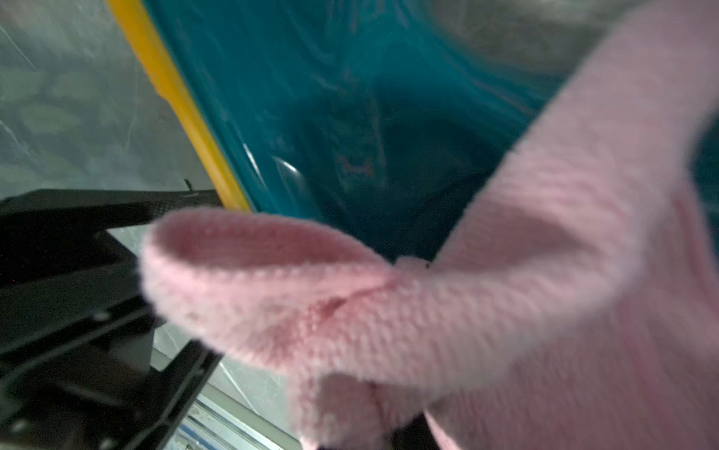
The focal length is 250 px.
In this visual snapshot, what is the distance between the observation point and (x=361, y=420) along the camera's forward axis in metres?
0.062

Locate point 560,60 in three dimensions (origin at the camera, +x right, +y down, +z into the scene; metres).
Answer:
(0.069, -0.054, 0.092)

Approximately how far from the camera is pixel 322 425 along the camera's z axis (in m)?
0.060

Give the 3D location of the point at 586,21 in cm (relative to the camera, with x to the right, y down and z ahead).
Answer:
(7.5, -6.4, 8.7)

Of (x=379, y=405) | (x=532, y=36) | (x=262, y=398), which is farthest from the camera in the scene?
(x=262, y=398)

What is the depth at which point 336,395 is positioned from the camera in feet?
0.207

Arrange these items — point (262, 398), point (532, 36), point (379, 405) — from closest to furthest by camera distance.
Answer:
point (379, 405), point (532, 36), point (262, 398)

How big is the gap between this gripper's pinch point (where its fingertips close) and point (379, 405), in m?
0.029

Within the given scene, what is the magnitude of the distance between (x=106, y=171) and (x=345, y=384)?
288 mm

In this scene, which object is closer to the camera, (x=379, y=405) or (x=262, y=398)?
(x=379, y=405)

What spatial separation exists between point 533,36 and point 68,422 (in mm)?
180

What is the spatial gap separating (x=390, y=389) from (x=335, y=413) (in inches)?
0.58

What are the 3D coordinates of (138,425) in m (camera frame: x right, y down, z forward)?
(-0.072, 0.060, 0.078)

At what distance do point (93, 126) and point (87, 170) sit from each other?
0.157 ft

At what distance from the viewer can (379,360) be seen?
0.063 m

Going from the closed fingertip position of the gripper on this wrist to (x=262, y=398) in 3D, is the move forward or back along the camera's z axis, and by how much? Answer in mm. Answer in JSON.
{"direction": "forward", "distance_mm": 122}

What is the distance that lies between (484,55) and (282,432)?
286mm

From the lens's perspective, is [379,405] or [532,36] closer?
[379,405]

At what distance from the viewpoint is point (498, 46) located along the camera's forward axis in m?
0.096

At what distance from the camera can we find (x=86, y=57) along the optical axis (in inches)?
7.70

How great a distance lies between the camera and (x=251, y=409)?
22.8 centimetres

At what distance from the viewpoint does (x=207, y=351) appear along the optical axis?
96 millimetres

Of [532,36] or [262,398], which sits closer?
[532,36]

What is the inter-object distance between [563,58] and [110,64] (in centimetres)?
28.5

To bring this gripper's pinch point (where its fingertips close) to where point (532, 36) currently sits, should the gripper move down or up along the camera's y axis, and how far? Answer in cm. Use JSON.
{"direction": "up", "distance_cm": 11.3}

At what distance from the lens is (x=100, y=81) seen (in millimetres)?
196
